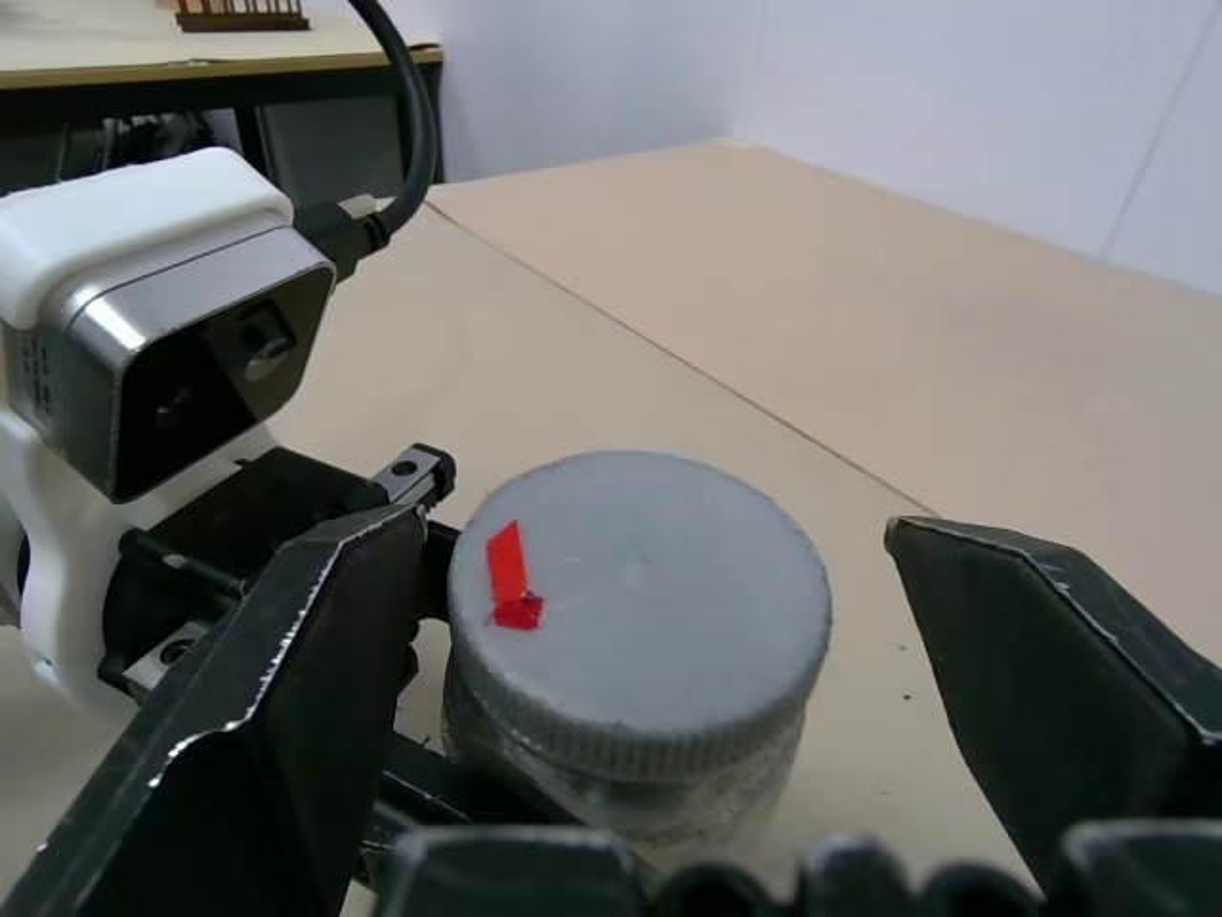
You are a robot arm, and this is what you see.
the lid at 642,602 how wide
[a] 0.051 metres
[b] 0.011 metres
[c] 0.024 metres
-> [a]
Estimate the distance between the camera and the lid at 642,602.
[a] 0.059 metres
[b] 0.021 metres
[c] 0.098 metres
[d] 0.036 metres
-> [c]
